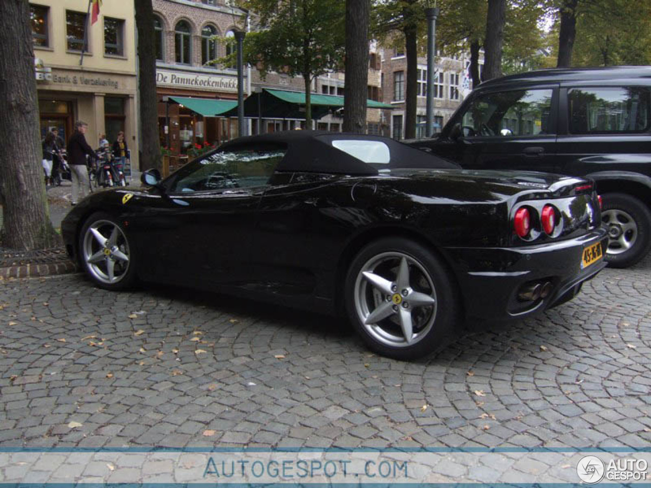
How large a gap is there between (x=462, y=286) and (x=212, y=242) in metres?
2.11

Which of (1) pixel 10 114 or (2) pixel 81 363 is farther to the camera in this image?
(1) pixel 10 114

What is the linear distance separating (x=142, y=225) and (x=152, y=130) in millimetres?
7078

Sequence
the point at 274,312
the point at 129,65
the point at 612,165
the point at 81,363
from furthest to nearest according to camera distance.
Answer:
the point at 129,65 > the point at 612,165 > the point at 274,312 > the point at 81,363

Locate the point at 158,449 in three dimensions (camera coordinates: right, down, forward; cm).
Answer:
(-78, 95, 284)

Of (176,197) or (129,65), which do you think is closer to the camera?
(176,197)

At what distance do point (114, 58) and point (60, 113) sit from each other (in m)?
3.51

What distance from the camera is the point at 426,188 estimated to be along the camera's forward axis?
386 cm

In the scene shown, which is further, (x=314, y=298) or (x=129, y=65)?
(x=129, y=65)

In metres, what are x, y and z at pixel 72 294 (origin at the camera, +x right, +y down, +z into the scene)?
(-2.40, 0.48, 5.80)

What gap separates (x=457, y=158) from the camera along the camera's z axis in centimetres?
769

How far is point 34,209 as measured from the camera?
7.32 m

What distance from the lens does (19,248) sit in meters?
7.24

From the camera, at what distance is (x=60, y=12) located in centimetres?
2566

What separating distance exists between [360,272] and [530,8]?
19.6 m

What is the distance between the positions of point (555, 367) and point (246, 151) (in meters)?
2.83

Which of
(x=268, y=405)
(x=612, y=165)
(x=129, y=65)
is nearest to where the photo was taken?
(x=268, y=405)

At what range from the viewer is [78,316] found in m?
5.05

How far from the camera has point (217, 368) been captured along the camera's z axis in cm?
386

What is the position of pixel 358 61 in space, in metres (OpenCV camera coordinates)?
(0.51, -2.82, 9.44)

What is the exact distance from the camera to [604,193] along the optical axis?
686cm

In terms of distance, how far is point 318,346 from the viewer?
428 cm

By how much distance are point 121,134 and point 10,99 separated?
12533mm
